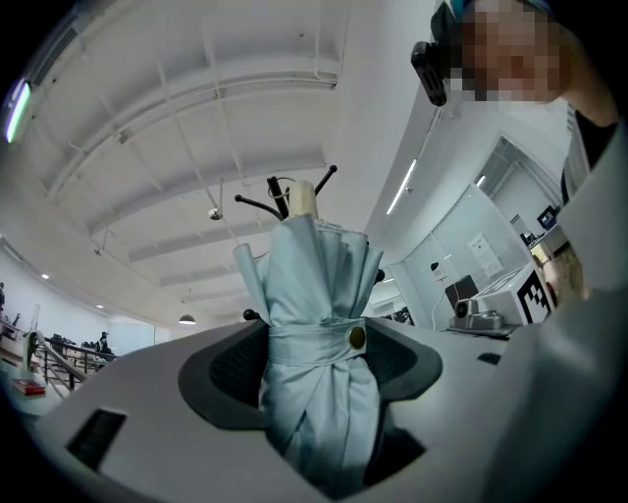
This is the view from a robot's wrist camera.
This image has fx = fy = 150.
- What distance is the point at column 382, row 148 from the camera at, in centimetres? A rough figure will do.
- 98 centimetres
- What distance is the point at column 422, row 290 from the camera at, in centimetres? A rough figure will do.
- 295 centimetres
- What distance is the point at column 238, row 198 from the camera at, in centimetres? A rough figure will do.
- 38 centimetres
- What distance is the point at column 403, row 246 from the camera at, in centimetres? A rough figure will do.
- 339 centimetres
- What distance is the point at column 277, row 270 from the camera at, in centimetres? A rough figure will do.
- 7 centimetres
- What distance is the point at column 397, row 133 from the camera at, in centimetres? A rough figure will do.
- 78 centimetres
